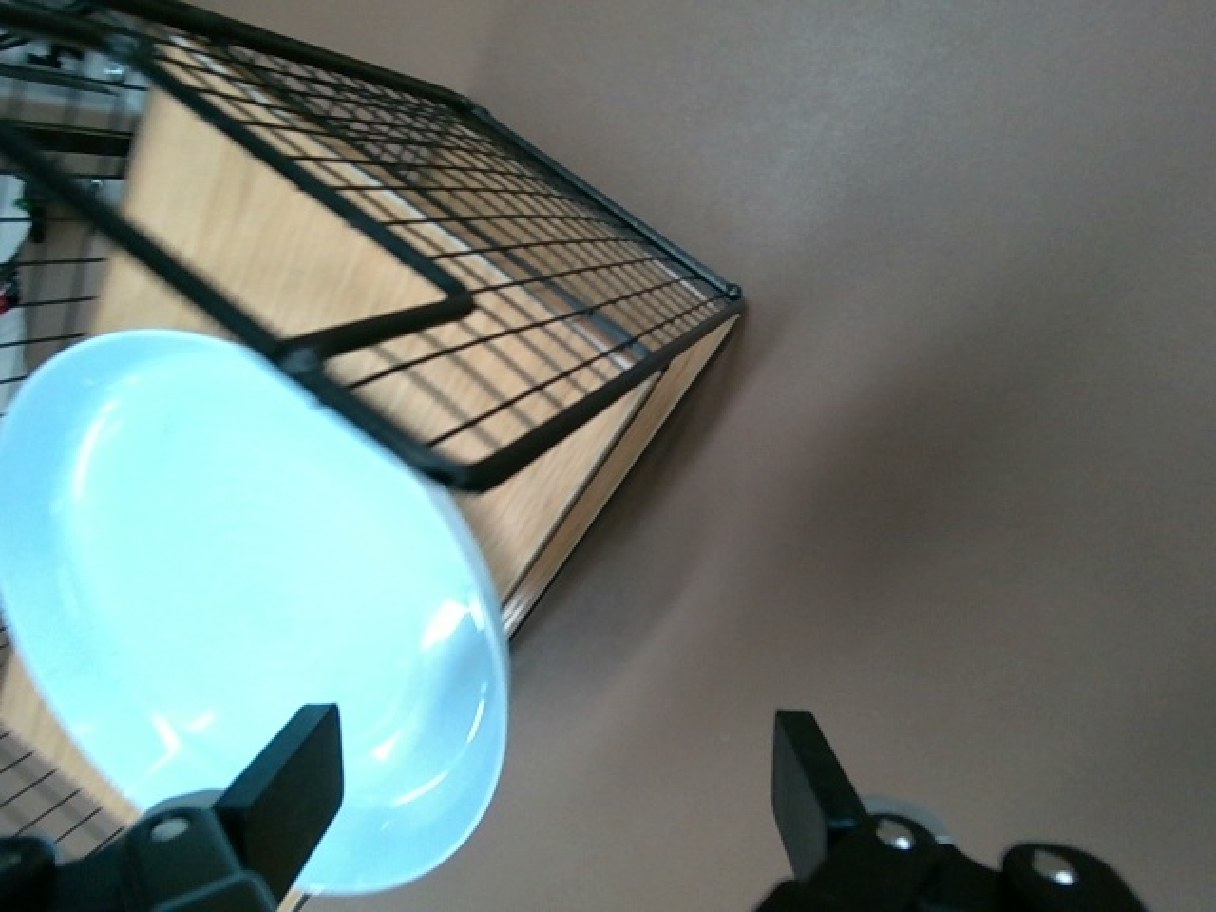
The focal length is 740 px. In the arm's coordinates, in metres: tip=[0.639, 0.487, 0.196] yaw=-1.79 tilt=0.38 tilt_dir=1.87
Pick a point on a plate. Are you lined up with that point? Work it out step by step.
Plate: at (221, 561)
Spot straight below the gripper: (726, 464)
Error right in the picture: about -0.136 m
Error up in the picture: about 0.004 m
Picture right, in the arm's axes = (cos(yaw), sin(yaw)) = (cos(-1.79), sin(-1.79)) = (-0.217, -0.976)
Picture up, in the arm's axes = (-sin(yaw), cos(yaw)) = (0.976, -0.217)
Move = error right * picture right + error up * picture up = -0.136 * (-0.217, -0.976) + 0.004 * (0.976, -0.217) = (0.033, 0.132) m
New position = tip + move = (0.639, 0.487) + (0.033, 0.132) = (0.672, 0.619) m
Distance to move = sqrt(0.033^2 + 0.132^2) = 0.136 m
Lined up (within 0.02 m)? 0.136 >= 0.02, so no
